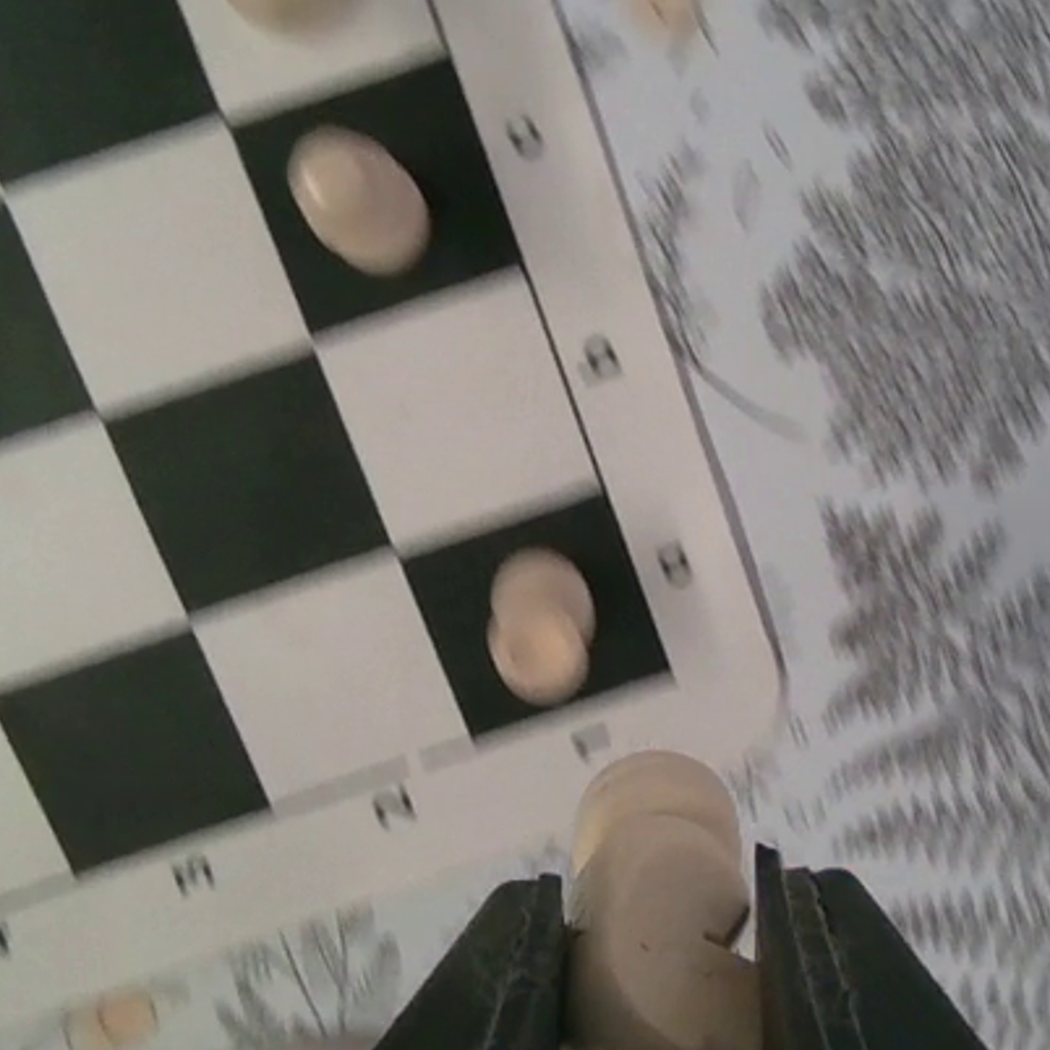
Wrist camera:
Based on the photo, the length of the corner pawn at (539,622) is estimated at 2.7 cm.
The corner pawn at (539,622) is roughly 1.8 cm across.
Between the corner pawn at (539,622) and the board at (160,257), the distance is 8.5 cm.
